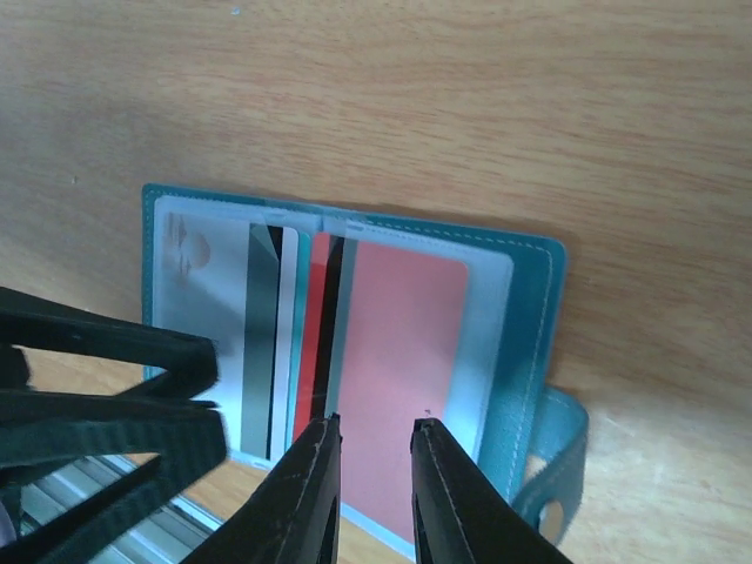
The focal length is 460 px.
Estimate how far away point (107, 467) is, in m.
0.242
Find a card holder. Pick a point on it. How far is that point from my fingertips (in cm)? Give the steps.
Where the fingertips would meet: pixel (375, 442), depth: about 9.5 cm
Card holder: pixel (461, 300), depth: about 12.6 cm
Forward = object depth - fingertip depth = 12.6 - 9.5 = 3.1 cm
Right of the fingertips: about 2.4 cm
Down from the fingertips: about -2.8 cm
Total distance = sqrt(forward^2 + right^2 + down^2) = sqrt(3.1^2 + 2.4^2 + (-2.8)^2) = 4.8 cm
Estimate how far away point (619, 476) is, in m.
0.125
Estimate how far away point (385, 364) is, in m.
0.139
